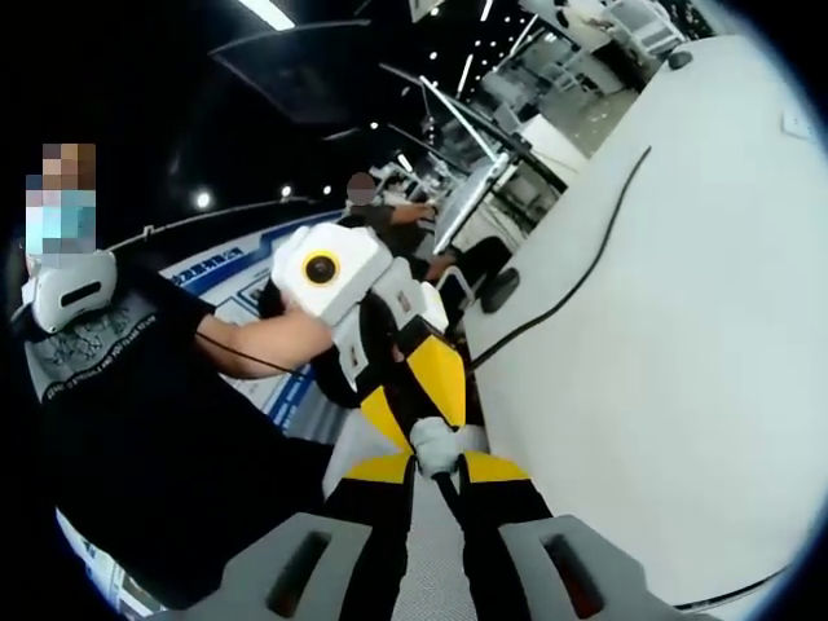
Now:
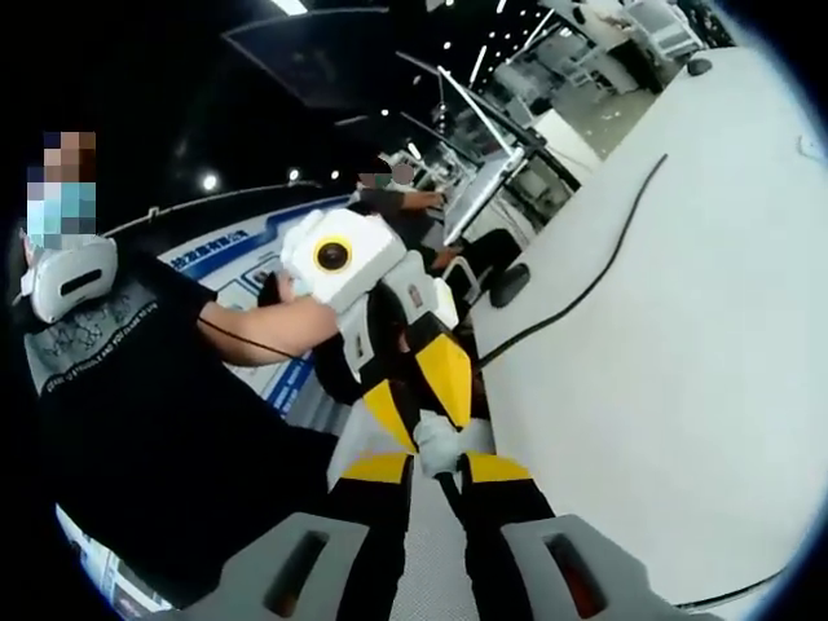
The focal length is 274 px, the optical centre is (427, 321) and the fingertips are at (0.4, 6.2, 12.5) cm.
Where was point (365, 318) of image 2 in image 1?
[358, 329]
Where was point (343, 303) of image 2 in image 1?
[335, 315]
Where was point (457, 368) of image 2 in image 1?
[449, 369]
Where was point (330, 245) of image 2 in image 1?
[318, 258]
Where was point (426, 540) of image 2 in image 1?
[425, 540]
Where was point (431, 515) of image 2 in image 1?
[429, 516]
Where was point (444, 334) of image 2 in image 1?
[433, 335]
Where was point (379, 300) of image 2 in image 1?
[370, 310]
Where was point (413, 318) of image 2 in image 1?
[402, 323]
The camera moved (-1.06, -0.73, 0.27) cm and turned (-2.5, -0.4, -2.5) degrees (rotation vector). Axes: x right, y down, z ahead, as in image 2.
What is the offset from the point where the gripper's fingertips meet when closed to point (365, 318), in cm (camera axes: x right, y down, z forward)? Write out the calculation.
Same point in image 1: (358, 329)
Lens distortion: small
Without the rotation = (358, 329) rotated by (2.5, 0.4, 2.5) degrees = (360, 314)
Disparity in x = 360 - 365 = -5 px, too small to triangulate
Estimated depth ≈ 18.7 cm
Right of the camera = (x - centre x) · depth / focal length = (365 - 427) · 18.7 / 274 = -4.2 cm
Down from the camera = (y - centre y) · depth / focal length = (318 - 321) · 18.7 / 274 = -0.2 cm
From the fingertips = (right, down, depth) - fingertips = (-4.2, -0.2, 18.7) - (0.4, 6.2, 12.5) = (-4.6, -6.4, 6.2) cm
Between the fingers? no
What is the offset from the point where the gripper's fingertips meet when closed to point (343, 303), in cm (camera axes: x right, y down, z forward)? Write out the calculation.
Same point in image 1: (335, 315)
Lens distortion: too large to triangulate
Estimated depth ≈ 19.4 cm
Right of the camera ≈ -6.1 cm
Down from the camera ≈ -1.3 cm
From the fingertips = (right, down, depth) - fingertips = (-6.1, -1.3, 19.4) - (0.4, 6.2, 12.5) = (-6.5, -7.5, 6.9) cm
Between the fingers? no
